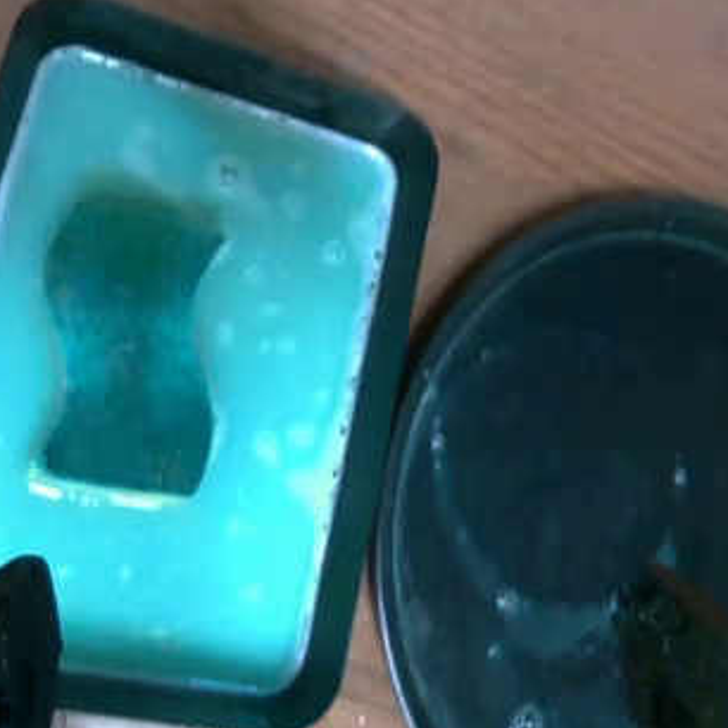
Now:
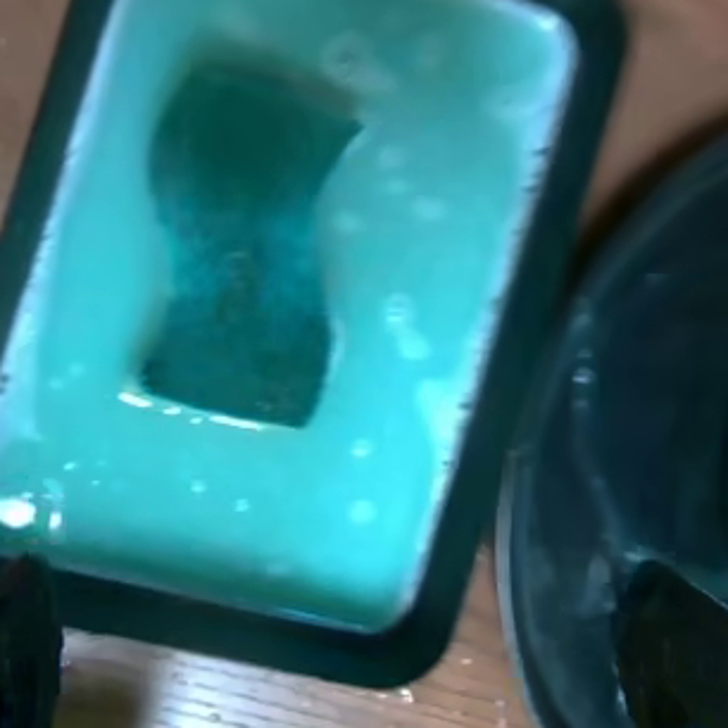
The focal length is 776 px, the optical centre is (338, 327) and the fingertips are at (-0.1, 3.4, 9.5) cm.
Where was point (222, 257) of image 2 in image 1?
[112, 349]
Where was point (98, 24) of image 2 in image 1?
[0, 165]
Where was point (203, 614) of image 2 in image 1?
[103, 684]
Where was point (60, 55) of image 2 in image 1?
out of view
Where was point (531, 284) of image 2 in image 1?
[381, 364]
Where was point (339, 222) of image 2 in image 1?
[212, 318]
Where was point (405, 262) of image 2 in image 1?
[272, 351]
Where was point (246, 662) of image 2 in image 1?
[146, 720]
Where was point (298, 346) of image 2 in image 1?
[183, 423]
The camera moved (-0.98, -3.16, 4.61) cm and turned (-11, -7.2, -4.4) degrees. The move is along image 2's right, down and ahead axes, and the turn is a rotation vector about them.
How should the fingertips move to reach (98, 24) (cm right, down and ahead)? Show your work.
In image 1: (0, 165)
Lens distortion: small
With the camera's turn undone = (0, 165) rotated by (11, 7.2, 4.4) degrees = (113, -10)
Disparity in y = -10 - 24 = -34 px
Pixels from centre = -10 - 327 = -337 px
Depth = (focal length * move down - pixels from centre * move ahead) / disparity = (776 * (-3.16) - (-337) * 4.61) / (-34) = (-2452.16 - (-1553.57)) / (-34) = -898.59 / (-34) = 26.4 cm
Right of the camera = (x - centre x) * depth / focal length = (98 - 338) * 26.4 / 776 = -8.2 cm
Down from the camera = (y - centre y) * depth / focal length = (24 - 327) * 26.4 / 776 = -10.3 cm
From the fingertips = (right, down, depth) - fingertips = (-8.2, -10.3, 26.4) - (-0.1, 3.4, 9.5) = (-8.1, -13.7, 16.9) cm
Is that point where the fingertips would close? no
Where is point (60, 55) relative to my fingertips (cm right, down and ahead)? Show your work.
In image 1: out of view, so can't triangulate
Depth by eye: about 25.9 cm
Right of the camera = (x - centre x) * depth / focal length = (60 - 338) * 25.9 / 776 = -9.3 cm
Down from the camera = (y - centre y) * depth / focal length = (55 - 327) * 25.9 / 776 = -9.1 cm
From the fingertips = (right, down, depth) - fingertips = (-9.3, -9.1, 25.9) - (-0.1, 3.4, 9.5) = (-9.2, -12.5, 16.4) cm
Is that point where the fingertips would close? no
